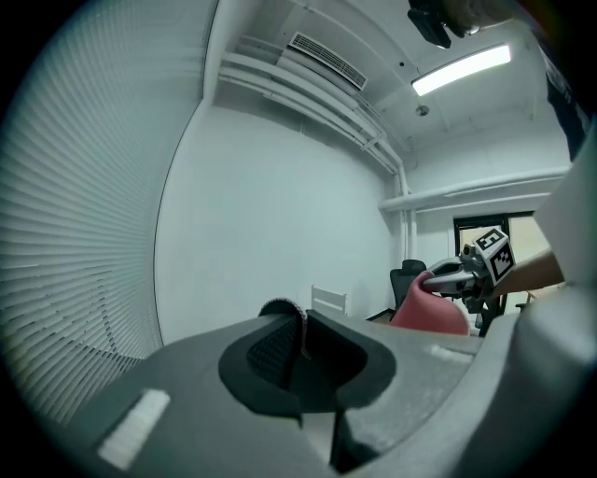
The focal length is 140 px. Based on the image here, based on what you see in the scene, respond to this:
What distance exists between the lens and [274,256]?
3.977 feet

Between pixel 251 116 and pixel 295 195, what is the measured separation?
3.212 feet

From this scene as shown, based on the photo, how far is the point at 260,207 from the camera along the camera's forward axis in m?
1.168

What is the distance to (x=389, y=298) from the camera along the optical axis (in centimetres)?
215.4

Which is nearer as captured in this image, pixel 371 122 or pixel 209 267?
pixel 209 267

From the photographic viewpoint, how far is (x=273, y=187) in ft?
4.048

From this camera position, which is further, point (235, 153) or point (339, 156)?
point (339, 156)

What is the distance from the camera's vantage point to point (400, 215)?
1940mm

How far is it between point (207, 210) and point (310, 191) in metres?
0.980

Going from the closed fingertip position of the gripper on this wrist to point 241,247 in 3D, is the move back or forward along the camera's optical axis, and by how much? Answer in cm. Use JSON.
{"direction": "forward", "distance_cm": 96.2}

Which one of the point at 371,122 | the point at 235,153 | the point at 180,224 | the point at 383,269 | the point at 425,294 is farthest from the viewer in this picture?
the point at 383,269

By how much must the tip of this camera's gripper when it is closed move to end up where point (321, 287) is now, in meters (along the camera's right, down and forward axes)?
(0.212, 0.462, 1.332)

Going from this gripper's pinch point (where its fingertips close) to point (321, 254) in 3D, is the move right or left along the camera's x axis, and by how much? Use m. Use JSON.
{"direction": "right", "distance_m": 0.210}

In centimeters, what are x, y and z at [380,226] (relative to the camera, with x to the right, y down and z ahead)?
(125.0, -19.6, 203.4)

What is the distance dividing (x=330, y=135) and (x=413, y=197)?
1.406 metres

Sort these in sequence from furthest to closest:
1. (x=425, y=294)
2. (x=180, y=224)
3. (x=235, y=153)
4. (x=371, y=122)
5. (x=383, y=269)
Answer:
(x=383, y=269) → (x=371, y=122) → (x=235, y=153) → (x=180, y=224) → (x=425, y=294)

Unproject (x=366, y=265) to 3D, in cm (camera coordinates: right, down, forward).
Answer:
(90.5, 37.1, 182.2)

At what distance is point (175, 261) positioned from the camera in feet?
2.674

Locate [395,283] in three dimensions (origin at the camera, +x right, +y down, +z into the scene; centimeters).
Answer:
(92.0, 43.5, 118.6)

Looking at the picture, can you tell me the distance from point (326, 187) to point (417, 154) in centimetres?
187.4

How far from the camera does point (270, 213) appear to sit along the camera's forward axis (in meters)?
1.214

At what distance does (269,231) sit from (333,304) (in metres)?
0.802

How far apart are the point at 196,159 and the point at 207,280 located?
966mm

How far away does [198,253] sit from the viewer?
0.898 m

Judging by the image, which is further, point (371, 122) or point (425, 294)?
point (371, 122)

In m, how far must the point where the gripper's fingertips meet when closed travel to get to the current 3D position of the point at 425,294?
0.235

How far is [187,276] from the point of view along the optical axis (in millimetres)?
851
